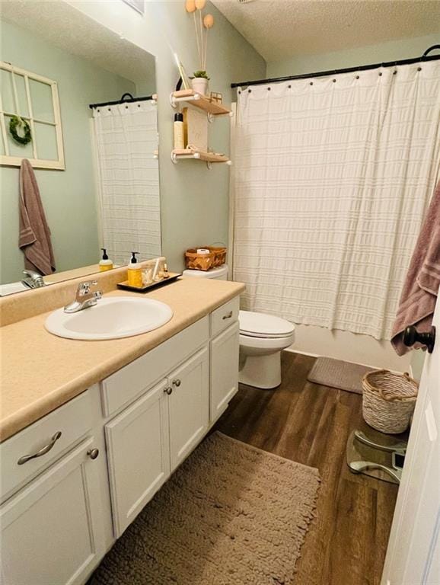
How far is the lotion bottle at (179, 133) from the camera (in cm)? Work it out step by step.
Endpoints: (178, 112), (179, 150)
Real size ≈ 22.3 cm
Size in the image = √((179 − 178)² + (150 − 112)²) = 38 px
Focal length ≈ 330 px
Distance from the camera = focal length × real size / size in the image = 330 × 22.3 / 38 = 193.7 cm
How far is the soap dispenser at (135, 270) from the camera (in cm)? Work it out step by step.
Endpoints: (135, 251), (135, 287)
Real size ≈ 18.1 cm
Size in the image = 287 − 251 = 36 px
Distance from the camera = focal length × real size / size in the image = 330 × 18.1 / 36 = 165.9 cm
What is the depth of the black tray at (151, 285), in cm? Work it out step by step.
Endpoints: (116, 287), (181, 276)
Real size ≈ 33.5 cm
Size in the image = √((181 − 116)² + (287 − 276)²) = 66 px
Distance from the camera = focal length × real size / size in the image = 330 × 33.5 / 66 = 167.5 cm
